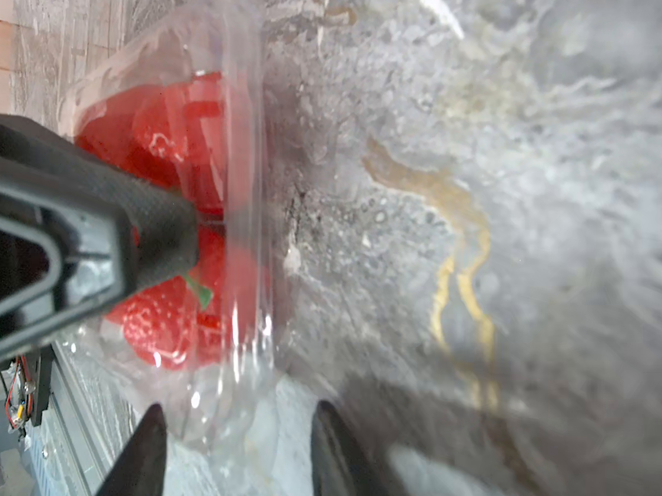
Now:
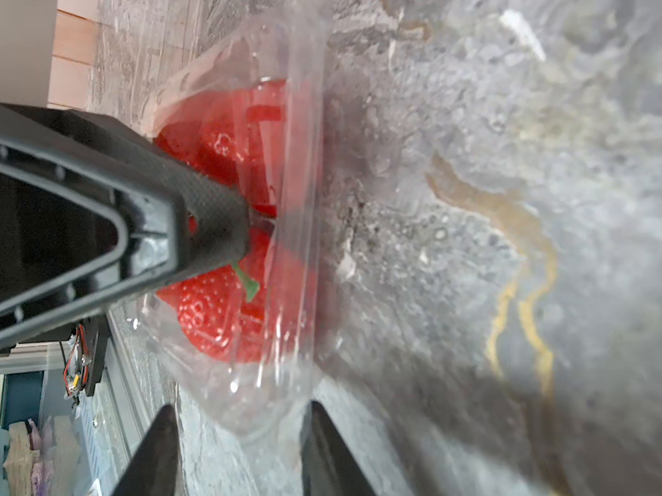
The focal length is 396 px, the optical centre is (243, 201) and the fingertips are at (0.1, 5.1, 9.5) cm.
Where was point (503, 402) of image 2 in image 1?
[451, 375]
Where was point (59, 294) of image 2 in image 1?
out of view
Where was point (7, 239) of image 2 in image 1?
out of view
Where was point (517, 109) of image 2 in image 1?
[442, 88]
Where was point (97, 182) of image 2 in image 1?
[18, 200]
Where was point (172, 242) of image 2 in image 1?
[116, 263]
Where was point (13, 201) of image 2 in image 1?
out of view
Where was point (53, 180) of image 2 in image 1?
out of view
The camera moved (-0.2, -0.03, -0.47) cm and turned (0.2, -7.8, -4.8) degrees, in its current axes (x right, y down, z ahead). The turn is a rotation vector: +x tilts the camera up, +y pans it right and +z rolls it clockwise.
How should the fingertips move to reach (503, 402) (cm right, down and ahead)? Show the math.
Match in image 1: (451, 375)
Lens distortion: small, but non-square pixels can throw off triangulation
Estimated depth ≈ 7.5 cm
Right of the camera ≈ 5.0 cm
Down from the camera ≈ 3.6 cm
From the fingertips = (right, down, depth) - fingertips = (5.0, 3.6, 7.5) - (0.1, 5.1, 9.5) = (4.9, -1.5, -2.0) cm
Between the fingers? no
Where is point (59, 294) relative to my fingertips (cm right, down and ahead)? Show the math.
Match in image 1: out of view, so can't triangulate
Estimated depth ≈ 9.4 cm
Right of the camera = (x - centre x) × depth / focal length = (59 - 243) × 9.4 / 396 = -4.4 cm
Down from the camera = (y - centre y) × depth / focal length = (294 - 201) × 9.4 / 396 = 2.2 cm
From the fingertips = (right, down, depth) - fingertips = (-4.4, 2.2, 9.4) - (0.1, 5.1, 9.5) = (-4.5, -2.9, -0.1) cm
Between the fingers? no
